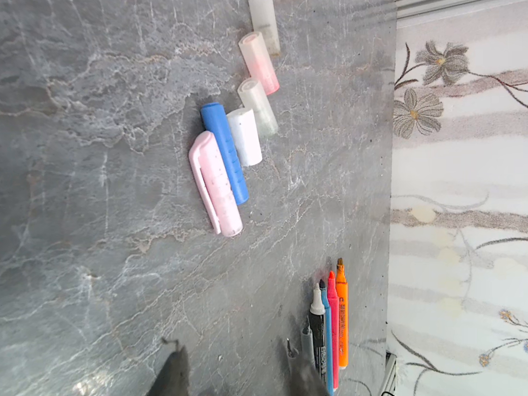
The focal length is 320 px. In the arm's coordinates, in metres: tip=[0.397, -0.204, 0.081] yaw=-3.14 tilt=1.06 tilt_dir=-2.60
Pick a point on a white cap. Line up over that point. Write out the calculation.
White cap: at (241, 120)
Going straight down, the gripper lands at: (103, 315)
Offset right in the image ≈ 0.078 m
Offset up in the image ≈ 0.084 m
Image right, in the arm's axes = (cos(yaw), sin(yaw)) = (cos(-3.14), sin(-3.14)) = (-1.000, -0.002)
Image up, in the arm's axes = (-sin(yaw), cos(yaw)) = (0.002, -1.000)
Move = offset right × image right + offset up × image up = 0.078 × (-1.000, -0.002) + 0.084 × (0.002, -1.000) = (-0.078, -0.084) m
Target = tip + move = (0.397, -0.204) + (-0.078, -0.084) = (0.319, -0.288) m
Length of the move = √((-0.078)² + (-0.084)²) = 0.115 m
Lined up to begin with (within 0.02 m)? 0.115 ≥ 0.02, so no
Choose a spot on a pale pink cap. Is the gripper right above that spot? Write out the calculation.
Pale pink cap: at (254, 52)
Going straight down, the gripper lands at: (103, 315)
Offset right in the image ≈ 0.093 m
Offset up in the image ≈ 0.126 m
Image right, in the arm's axes = (cos(yaw), sin(yaw)) = (cos(-3.14), sin(-3.14)) = (-1.000, -0.002)
Image up, in the arm's axes = (-sin(yaw), cos(yaw)) = (0.002, -1.000)
Move = offset right × image right + offset up × image up = 0.093 × (-1.000, -0.002) + 0.126 × (0.002, -1.000) = (-0.093, -0.126) m
Target = tip + move = (0.397, -0.204) + (-0.093, -0.126) = (0.304, -0.330) m
Length of the move = √((-0.093)² + (-0.126)²) = 0.157 m
Lined up (within 0.02 m)? 0.157 ≥ 0.02, so no
